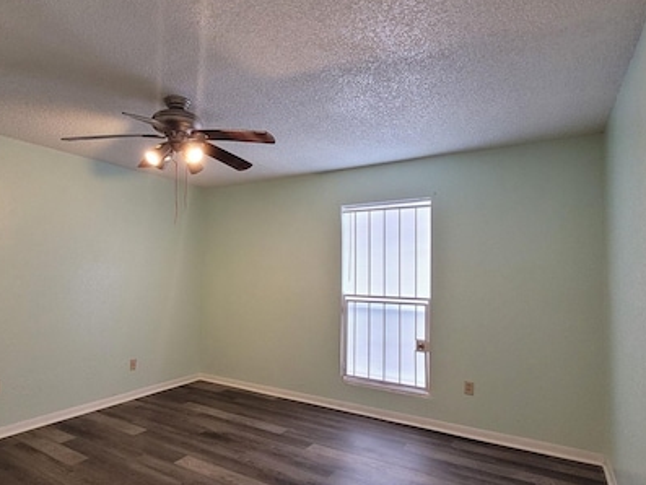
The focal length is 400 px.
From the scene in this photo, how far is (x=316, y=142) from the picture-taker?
10.8 feet

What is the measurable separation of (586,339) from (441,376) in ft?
3.58

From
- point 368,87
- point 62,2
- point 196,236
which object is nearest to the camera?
point 62,2

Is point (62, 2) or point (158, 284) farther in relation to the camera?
point (158, 284)

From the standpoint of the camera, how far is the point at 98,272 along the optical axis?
12.2 ft

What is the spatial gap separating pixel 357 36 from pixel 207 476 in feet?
8.87

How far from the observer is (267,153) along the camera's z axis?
11.7 feet

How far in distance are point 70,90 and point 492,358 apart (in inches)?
140

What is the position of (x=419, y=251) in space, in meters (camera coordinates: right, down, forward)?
(0.84, 0.10, 3.73)

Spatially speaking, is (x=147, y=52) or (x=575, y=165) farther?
(x=575, y=165)

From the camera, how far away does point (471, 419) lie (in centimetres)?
335

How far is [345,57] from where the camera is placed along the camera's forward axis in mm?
2056

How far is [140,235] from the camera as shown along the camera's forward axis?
4.17 m

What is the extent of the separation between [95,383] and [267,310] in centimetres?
187

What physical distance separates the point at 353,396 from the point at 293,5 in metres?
3.33

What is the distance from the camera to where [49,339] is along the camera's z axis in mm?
3311

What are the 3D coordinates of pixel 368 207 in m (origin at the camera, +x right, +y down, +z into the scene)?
(0.41, -0.32, 3.98)

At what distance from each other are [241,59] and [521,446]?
11.0ft

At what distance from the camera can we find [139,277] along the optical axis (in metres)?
4.13

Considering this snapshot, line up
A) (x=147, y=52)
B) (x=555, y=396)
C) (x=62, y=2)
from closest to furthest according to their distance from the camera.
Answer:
1. (x=62, y=2)
2. (x=147, y=52)
3. (x=555, y=396)

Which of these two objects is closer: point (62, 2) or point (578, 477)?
point (62, 2)

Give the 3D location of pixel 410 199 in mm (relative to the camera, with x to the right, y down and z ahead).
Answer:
(771, -375, 3754)

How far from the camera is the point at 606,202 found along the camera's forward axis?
2.96 m
